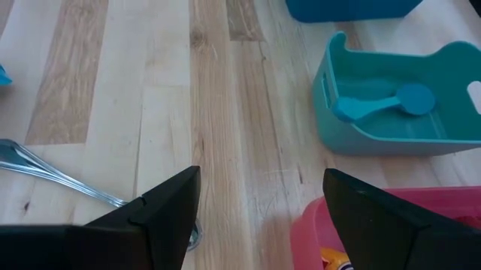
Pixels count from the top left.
Horizontally, the scoop at pixel (413,100) is offset from the gripper to the right.
Horizontally, the silver spoon is offset from the gripper to the left.
Measured along the approach axis, the fingertips are short of the silver spoon by 7 centimetres.
The along-axis distance from the fingertips to the scoop at pixel (413,100) works out to 15 centimetres.
